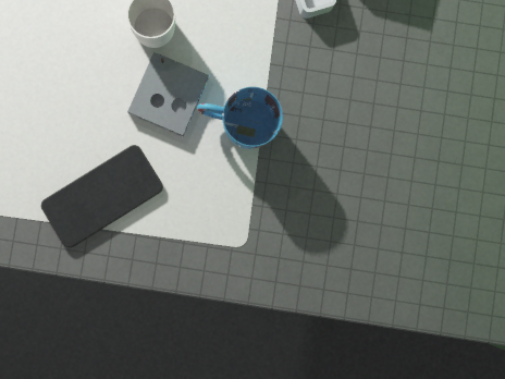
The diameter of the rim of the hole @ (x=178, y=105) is 2.0 cm.
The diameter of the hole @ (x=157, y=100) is 1.9 cm.
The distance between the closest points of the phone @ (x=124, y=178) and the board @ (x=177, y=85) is 3.5 cm.
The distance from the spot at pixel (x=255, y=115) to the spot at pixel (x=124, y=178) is 19.2 cm.
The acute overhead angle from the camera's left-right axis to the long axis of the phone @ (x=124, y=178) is 32°.
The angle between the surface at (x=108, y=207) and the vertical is 90°.
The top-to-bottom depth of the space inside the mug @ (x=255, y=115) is 6.0 cm.
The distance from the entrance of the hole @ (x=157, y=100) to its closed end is 0.8 cm.
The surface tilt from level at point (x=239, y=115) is 0°.
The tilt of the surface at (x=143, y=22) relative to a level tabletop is 1°.
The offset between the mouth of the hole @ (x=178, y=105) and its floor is 0.6 cm.
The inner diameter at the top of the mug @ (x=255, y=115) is 7.3 cm.
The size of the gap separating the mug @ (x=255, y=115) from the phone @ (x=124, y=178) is 9.2 cm.
